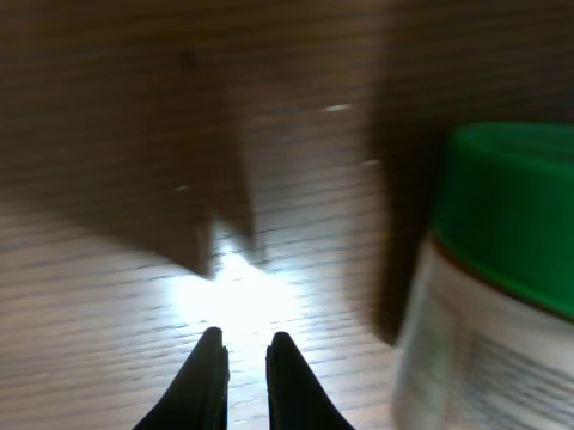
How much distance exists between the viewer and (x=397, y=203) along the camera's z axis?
4.45 inches

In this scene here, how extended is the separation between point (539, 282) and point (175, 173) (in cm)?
8.0

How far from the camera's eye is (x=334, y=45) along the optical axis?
0.305ft

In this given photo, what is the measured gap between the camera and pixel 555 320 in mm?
70

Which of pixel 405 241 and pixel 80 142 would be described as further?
pixel 405 241

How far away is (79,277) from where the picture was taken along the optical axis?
102mm

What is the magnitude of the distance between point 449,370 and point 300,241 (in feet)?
0.156

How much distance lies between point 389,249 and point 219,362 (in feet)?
0.210

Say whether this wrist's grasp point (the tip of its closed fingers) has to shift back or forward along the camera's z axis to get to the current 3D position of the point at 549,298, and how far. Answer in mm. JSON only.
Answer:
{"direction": "back", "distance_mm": 24}

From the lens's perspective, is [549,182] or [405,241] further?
[405,241]

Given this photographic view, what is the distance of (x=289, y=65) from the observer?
0.303ft

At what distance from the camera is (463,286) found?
0.082m

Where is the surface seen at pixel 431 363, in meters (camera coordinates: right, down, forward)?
(0.033, 0.034, 0.091)

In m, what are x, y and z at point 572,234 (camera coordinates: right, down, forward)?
(0.047, 0.003, 0.068)

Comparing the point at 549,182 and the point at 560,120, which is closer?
the point at 549,182

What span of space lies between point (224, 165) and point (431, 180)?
58 mm

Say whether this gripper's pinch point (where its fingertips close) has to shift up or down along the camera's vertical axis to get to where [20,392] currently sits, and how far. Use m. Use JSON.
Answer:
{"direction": "down", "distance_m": 0.021}

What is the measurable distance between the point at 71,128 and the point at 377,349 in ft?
0.374

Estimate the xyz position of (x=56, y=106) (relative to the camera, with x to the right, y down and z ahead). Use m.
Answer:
(-0.053, -0.025, 0.085)

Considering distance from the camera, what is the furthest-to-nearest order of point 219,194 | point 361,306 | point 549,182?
point 361,306 → point 219,194 → point 549,182

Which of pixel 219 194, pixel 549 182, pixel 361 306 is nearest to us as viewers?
pixel 549 182

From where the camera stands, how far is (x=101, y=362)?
113 mm

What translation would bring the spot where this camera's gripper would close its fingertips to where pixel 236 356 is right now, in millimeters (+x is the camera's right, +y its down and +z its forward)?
(-7, 11, 28)

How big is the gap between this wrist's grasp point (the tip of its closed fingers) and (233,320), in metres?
0.023

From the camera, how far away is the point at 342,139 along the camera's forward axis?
0.102m

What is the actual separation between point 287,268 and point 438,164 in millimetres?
51

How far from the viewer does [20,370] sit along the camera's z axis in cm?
10.9
